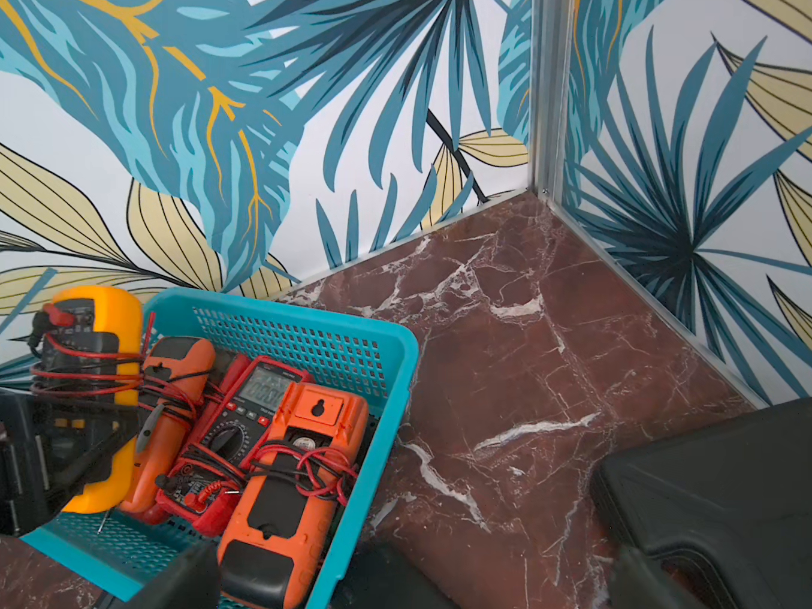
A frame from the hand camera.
Given that the black case at (x=806, y=512) won't move, must the teal basket at (x=402, y=368) go left or right to reach it?
1) left 2) right
-> 2)
If we drive the gripper forward 0.3 metres, do the fingertips go past the point where they'd be even with the black case at (x=806, y=512)?
1) No 2) Yes
-> 2)
